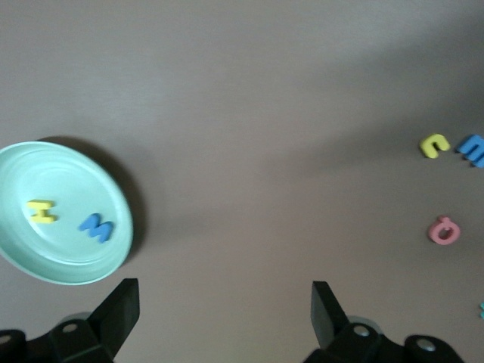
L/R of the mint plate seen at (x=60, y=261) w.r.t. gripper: Left.
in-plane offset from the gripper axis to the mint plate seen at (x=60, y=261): Left by 24.7 centimeters, down by 6.6 centimeters.
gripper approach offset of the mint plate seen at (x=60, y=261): 23.7 centimeters.
